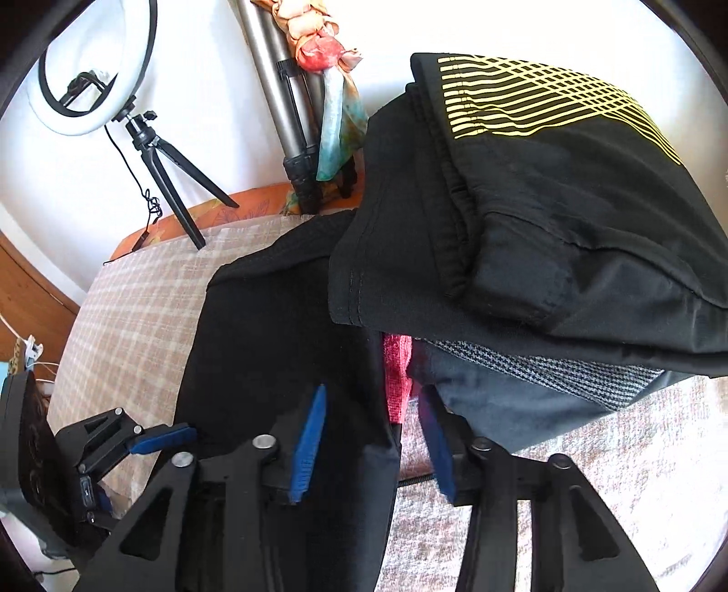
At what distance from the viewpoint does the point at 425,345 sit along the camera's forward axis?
0.458 feet

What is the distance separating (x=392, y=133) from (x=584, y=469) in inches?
9.72

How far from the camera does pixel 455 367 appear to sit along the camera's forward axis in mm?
132

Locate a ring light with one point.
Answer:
(91,68)

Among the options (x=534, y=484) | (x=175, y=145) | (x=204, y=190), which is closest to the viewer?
(x=534, y=484)

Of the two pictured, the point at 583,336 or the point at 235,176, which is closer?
the point at 583,336

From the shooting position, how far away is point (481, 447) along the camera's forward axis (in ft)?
0.24

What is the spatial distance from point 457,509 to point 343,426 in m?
0.08

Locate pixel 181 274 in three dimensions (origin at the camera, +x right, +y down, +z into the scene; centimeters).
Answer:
(-23.1, -5.1, 29.2)

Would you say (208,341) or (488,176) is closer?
(488,176)

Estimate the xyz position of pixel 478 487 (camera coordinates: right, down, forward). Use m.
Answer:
(0.031, 0.047, 0.062)

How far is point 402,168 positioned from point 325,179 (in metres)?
0.11

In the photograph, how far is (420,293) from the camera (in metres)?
0.10

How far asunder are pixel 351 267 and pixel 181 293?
0.27 meters

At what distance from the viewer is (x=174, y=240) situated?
0.35 metres

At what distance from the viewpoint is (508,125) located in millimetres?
119

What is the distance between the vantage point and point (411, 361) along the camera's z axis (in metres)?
0.14

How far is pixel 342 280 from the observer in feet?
0.35
